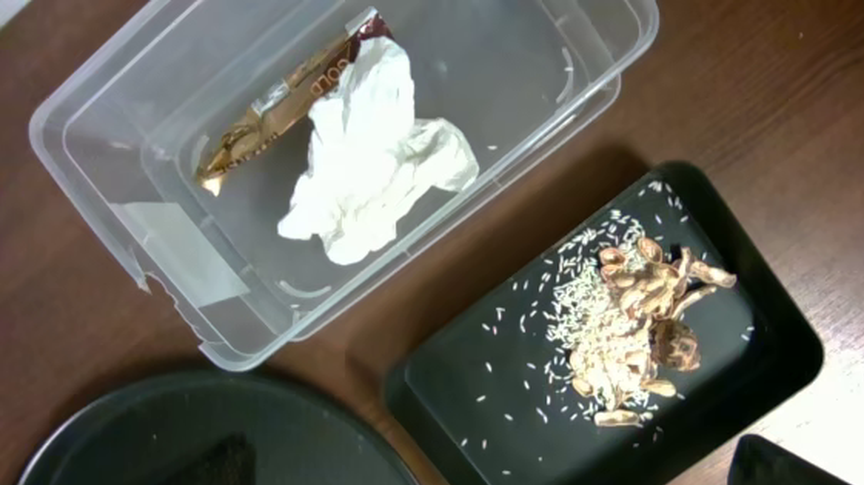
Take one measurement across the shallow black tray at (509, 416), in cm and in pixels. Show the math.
Actual span ~ 28.6 cm
Edges: (453, 484), (760, 254)
Span in pixels = sqrt((760 - 453)**2 + (484 - 254)**2) = 384 px
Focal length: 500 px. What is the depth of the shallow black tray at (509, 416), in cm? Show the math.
Distance from the camera = focal length * actual span / span in pixels = 500 * 28.6 / 384 = 37.2 cm
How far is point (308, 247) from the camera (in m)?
0.380
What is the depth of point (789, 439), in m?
0.385
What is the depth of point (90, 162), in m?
0.290
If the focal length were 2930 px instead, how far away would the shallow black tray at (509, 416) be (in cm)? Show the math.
Distance from the camera = focal length * actual span / span in pixels = 2930 * 28.6 / 384 = 218.2 cm
